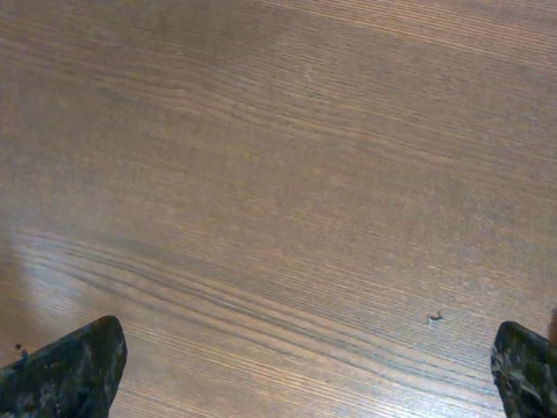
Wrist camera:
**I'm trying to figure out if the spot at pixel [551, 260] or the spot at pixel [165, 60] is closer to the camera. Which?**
spot at pixel [551, 260]

